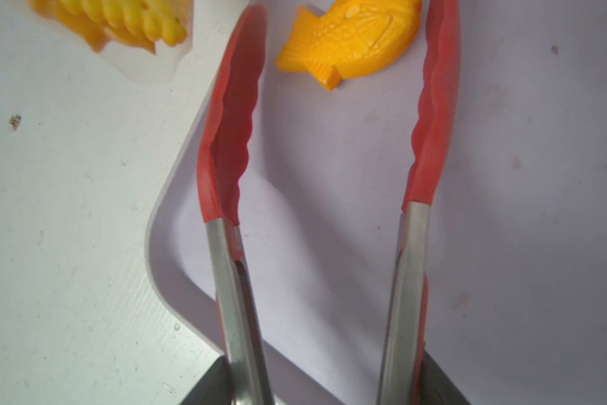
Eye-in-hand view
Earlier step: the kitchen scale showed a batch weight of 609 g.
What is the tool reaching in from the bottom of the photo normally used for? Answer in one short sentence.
It is normally used to grip and lift things, such as food.

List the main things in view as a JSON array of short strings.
["tongs with red tips", "orange fish-shaped item", "yellow wavy item", "pale tray"]

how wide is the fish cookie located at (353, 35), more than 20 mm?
yes

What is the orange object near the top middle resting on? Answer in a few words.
A pale, smooth tray

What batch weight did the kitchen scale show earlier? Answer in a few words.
609 g

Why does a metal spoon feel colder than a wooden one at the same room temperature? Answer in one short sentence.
Metal conducts heat away from your hand faster than wood does.

